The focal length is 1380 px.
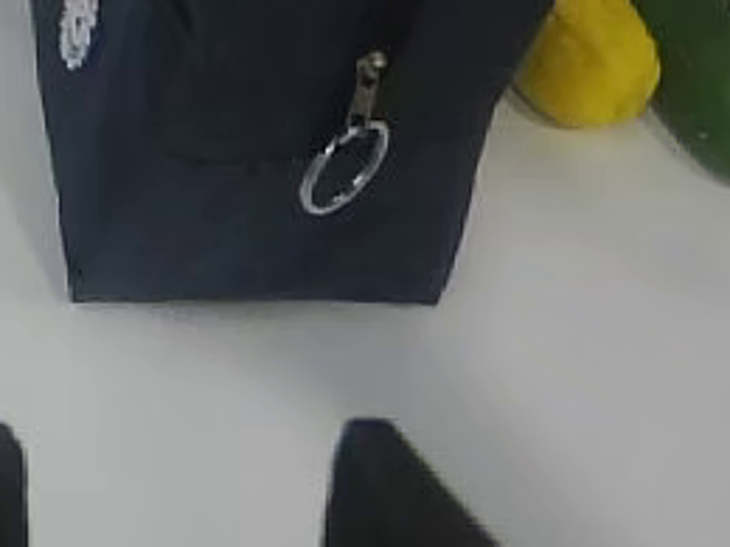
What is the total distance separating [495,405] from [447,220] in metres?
0.064

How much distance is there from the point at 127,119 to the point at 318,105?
52mm

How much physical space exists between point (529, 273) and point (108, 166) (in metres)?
0.165

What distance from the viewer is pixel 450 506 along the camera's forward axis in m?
0.104

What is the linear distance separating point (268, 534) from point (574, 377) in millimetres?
118

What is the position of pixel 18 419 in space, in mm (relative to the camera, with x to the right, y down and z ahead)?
(-99, 42, 391)

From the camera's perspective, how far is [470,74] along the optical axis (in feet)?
1.168

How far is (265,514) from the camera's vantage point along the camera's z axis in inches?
15.67

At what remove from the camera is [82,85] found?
1.282ft

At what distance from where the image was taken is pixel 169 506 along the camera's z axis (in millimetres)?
390

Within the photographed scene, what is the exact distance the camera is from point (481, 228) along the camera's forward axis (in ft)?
1.579

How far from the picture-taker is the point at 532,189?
0.497 meters

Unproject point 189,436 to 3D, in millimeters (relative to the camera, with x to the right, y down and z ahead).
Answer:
(-51, 47, 404)

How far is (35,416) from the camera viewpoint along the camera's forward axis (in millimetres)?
393

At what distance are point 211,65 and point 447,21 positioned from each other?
57 mm

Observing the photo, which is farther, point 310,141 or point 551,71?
point 551,71

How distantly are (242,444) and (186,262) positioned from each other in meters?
0.057

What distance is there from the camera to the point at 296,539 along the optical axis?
39.7 centimetres

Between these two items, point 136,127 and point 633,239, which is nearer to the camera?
point 136,127

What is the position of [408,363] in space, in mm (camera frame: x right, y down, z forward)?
(13, 28, 441)

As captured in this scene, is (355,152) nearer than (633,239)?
Yes
